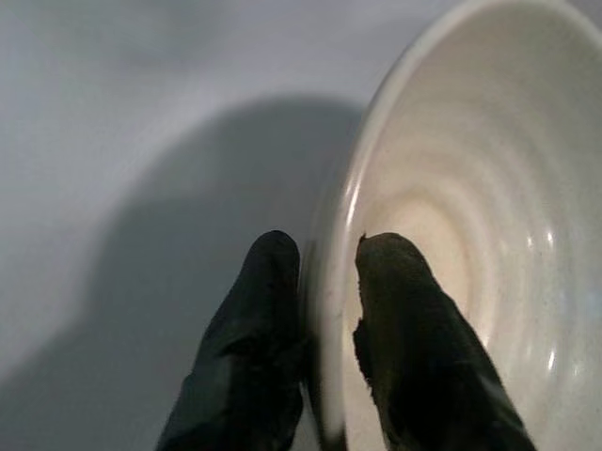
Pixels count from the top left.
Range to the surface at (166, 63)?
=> 11.8 cm
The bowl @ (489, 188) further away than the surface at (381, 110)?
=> yes
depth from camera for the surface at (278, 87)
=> 13.6 cm
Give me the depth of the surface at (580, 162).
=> 14.4 cm
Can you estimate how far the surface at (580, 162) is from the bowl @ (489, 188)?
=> 3.3 cm
